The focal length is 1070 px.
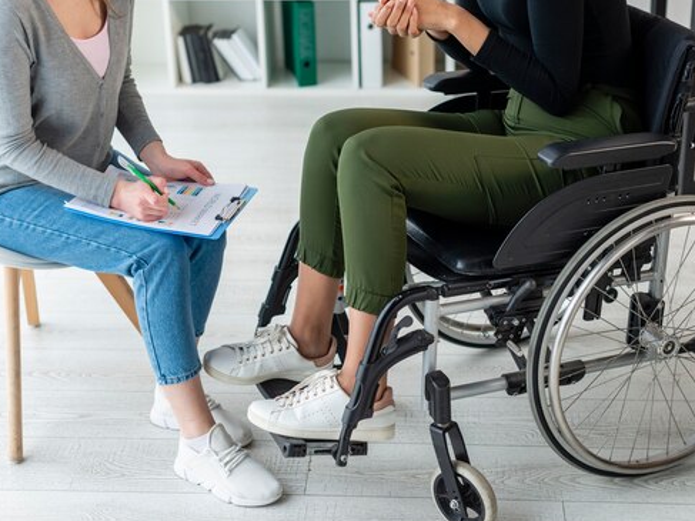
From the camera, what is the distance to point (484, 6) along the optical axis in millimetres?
1796

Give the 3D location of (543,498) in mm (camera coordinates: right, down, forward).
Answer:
(319, 389, 1743)

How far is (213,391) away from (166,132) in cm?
159

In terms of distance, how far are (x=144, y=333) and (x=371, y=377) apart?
1.23ft

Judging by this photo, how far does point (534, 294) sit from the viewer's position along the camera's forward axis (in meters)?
1.67

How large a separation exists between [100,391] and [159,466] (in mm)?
289

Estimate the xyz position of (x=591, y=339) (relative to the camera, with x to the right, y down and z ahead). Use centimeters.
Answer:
(51, 16, 222)

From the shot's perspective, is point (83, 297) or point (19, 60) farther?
point (83, 297)

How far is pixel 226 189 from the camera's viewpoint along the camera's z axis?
1.82 m

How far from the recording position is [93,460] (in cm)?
187

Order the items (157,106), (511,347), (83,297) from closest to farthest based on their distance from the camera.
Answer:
(511,347) → (83,297) → (157,106)

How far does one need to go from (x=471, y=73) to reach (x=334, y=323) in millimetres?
523

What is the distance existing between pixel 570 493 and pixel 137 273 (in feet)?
2.57

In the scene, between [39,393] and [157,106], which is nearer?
[39,393]

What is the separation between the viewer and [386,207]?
1597 mm

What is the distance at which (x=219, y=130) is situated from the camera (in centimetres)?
348

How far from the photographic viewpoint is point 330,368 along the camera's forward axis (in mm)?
1786

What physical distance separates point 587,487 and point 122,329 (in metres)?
1.05

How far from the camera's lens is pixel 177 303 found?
1.67 m

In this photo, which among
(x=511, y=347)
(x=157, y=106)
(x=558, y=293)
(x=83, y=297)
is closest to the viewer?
(x=558, y=293)

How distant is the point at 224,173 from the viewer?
312cm

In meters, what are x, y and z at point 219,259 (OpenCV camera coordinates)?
(-0.22, 0.00, 1.86)

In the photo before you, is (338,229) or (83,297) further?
(83,297)
